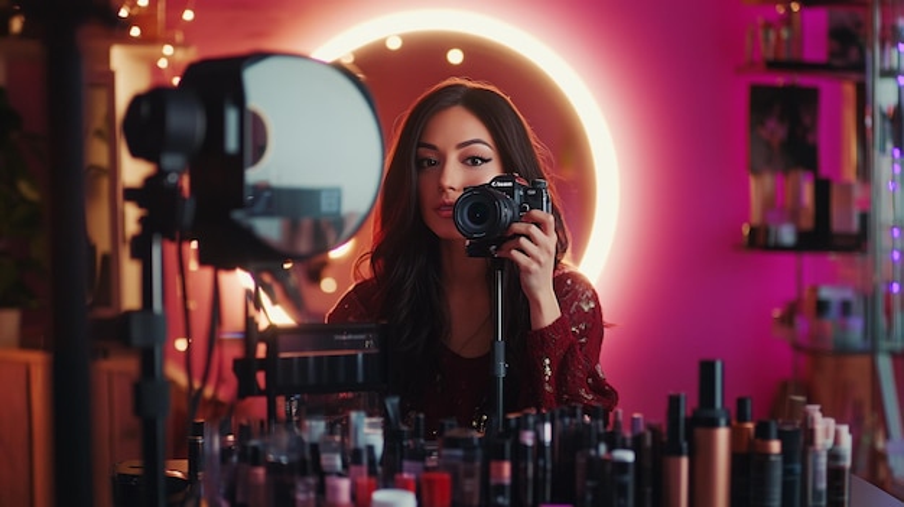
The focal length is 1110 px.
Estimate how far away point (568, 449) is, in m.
1.017
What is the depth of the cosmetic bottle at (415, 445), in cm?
97.9
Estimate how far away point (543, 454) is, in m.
0.998
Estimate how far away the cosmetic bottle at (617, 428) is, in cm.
100.3
